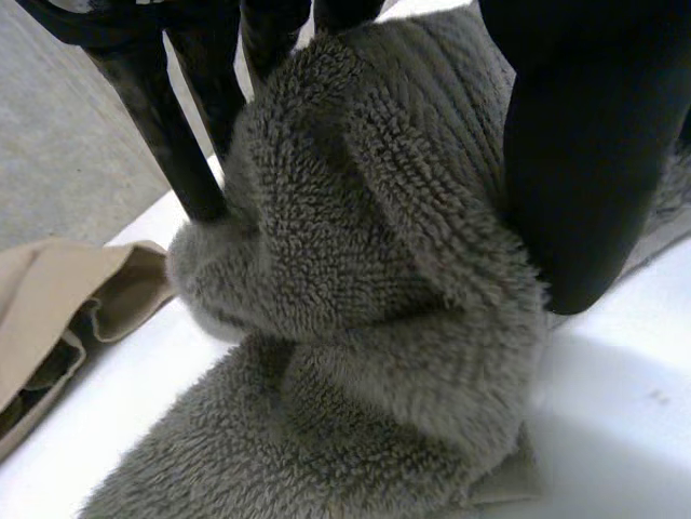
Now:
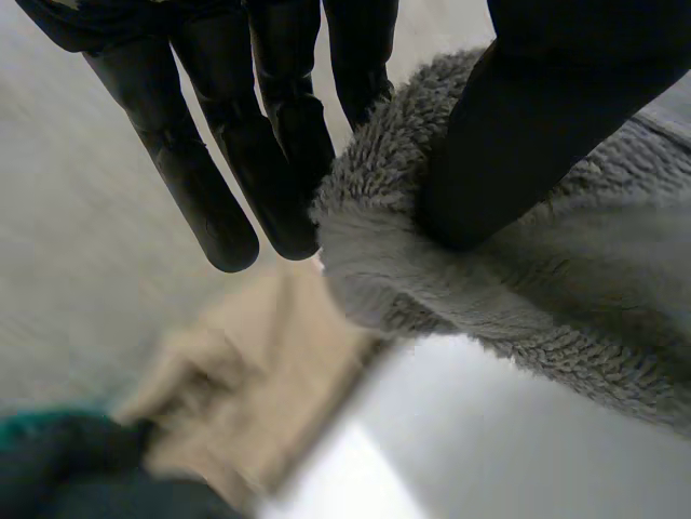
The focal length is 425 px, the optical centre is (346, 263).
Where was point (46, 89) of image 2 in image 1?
out of view
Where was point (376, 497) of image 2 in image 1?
out of view
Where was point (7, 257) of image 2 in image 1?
out of view
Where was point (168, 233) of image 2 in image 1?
out of view
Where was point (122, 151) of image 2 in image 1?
out of view
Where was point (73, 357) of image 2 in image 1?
out of view
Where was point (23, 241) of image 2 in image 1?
out of view
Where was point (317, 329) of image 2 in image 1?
[43, 323]
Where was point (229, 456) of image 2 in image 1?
out of view
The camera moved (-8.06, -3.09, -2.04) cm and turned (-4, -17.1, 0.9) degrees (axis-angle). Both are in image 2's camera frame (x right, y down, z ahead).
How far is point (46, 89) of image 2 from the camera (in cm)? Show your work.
Same point in image 1: out of view, so can't triangulate
Depth by eye ≈ 49.1 cm
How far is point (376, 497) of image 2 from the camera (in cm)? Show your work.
Same point in image 1: out of view, so can't triangulate
Depth by eye ≈ 23.7 cm
